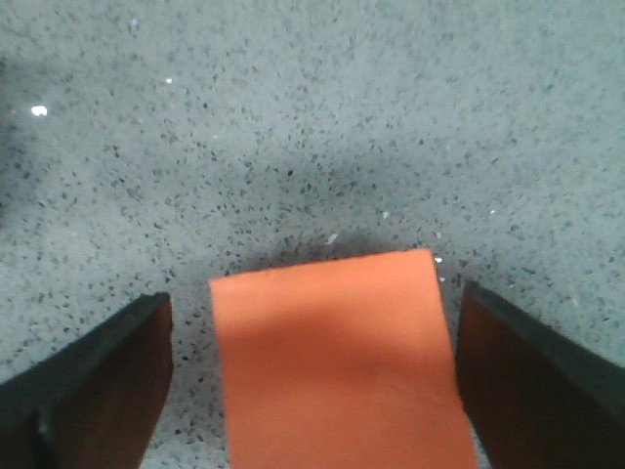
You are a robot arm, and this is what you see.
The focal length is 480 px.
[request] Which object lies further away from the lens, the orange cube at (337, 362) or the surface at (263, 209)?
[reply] the surface at (263, 209)
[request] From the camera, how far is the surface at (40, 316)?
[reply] around 6.7 in
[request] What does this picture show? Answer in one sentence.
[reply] An orange block sits on a speckled grey surface between two blurry dark gripper fingers.
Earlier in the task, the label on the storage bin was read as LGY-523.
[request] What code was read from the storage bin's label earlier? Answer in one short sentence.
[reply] The storage bin's label read LGY-523.
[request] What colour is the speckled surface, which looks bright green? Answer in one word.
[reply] Grey
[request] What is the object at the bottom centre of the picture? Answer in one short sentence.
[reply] It is an orange block.
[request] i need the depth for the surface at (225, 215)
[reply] around 7.4 in
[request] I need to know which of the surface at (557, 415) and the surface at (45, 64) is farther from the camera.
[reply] the surface at (45, 64)
